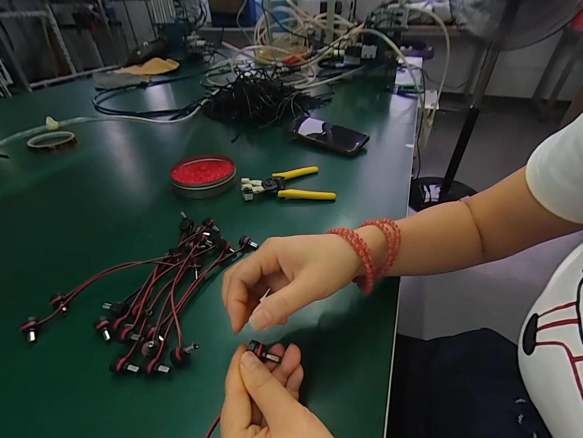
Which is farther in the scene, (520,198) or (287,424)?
(520,198)

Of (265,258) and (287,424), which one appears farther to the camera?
(265,258)

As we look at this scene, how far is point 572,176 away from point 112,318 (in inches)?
15.49

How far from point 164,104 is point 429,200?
1.68 m

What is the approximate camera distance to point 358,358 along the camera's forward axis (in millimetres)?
256

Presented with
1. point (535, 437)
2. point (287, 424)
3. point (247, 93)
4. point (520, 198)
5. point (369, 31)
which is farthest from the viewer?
point (369, 31)

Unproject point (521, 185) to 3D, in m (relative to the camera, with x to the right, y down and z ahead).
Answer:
(0.224, -0.033, 0.281)

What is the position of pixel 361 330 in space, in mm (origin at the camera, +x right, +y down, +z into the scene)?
(66, 104, 271)

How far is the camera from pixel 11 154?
566 millimetres

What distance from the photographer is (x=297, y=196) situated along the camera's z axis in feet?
1.41

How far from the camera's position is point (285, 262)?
8.27 inches

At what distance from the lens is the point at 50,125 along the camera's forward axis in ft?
1.42

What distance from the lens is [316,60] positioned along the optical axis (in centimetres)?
111.2

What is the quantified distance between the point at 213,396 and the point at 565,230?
1.130 ft

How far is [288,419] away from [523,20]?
1.57 metres

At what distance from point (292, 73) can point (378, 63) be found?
317 mm

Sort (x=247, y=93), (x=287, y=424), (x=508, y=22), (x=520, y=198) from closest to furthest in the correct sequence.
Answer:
(x=287, y=424) → (x=520, y=198) → (x=247, y=93) → (x=508, y=22)

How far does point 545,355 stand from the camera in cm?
17.6

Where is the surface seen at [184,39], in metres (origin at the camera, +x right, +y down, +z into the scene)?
(-0.530, -0.888, 1.432)

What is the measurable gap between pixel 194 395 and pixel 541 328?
251mm

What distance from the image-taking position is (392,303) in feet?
0.92

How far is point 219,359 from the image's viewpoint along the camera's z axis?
0.25 meters
